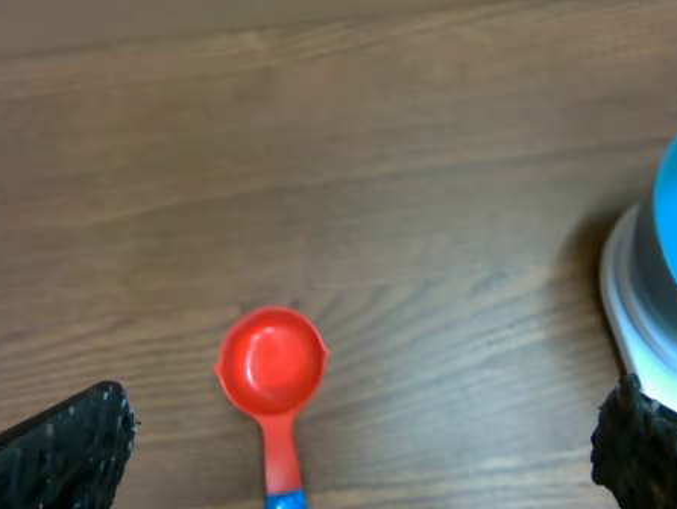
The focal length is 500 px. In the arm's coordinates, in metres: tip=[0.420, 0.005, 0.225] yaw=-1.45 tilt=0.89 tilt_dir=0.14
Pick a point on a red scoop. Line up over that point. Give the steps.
Red scoop: at (272, 365)
Going straight down, the gripper lands at: (377, 449)
Offset right in the picture ≈ -0.067 m
Offset up in the picture ≈ 0.047 m
Picture right, in the arm's axes = (cos(yaw), sin(yaw)) = (cos(-1.45), sin(-1.45)) = (0.121, -0.993)
Picture up, in the arm's axes = (-sin(yaw), cos(yaw)) = (0.993, 0.121)
Move = offset right × picture right + offset up × picture up = -0.067 × (0.121, -0.993) + 0.047 × (0.993, 0.121) = (0.039, 0.072) m
New position = tip + move = (0.420, 0.005) + (0.039, 0.072) = (0.459, 0.077) m
Distance to move = √(0.039² + 0.072²) = 0.082 m
Lined up before the move (within 0.02 m)? 0.082 ≥ 0.02, so no
